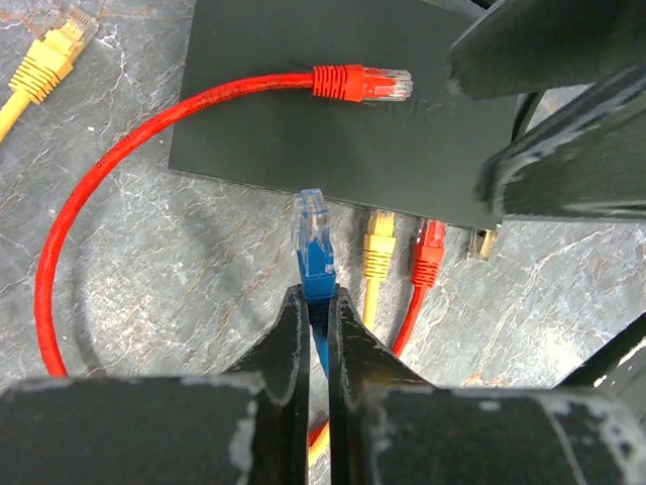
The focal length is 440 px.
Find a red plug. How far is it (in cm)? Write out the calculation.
Pixel: (348, 83)
Edge pixels: (313, 83), (412, 83)
Apparent size = 412 - 313 = 99 px
Real size ≈ 4.3 cm
Depth = focal length × real size / apparent size = 440 × 4.3 / 99 = 19.1 cm
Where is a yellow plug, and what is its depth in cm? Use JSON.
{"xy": [55, 51], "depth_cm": 17.3}
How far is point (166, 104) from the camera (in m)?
0.197
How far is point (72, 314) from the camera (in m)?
0.191
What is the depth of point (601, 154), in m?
0.069
